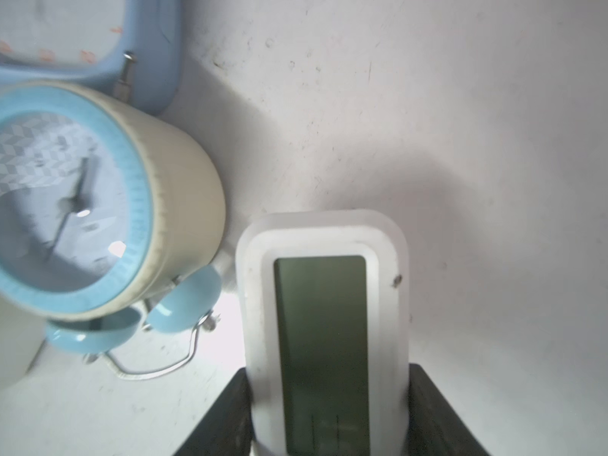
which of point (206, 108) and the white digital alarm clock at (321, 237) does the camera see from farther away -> Point (206, 108) is further away.
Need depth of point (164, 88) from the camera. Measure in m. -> About 0.129 m.
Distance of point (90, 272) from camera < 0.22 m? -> Yes.
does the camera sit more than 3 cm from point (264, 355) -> Yes.
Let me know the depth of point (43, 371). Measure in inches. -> 6.0 in from the camera.
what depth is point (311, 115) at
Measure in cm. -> 13.9 cm.
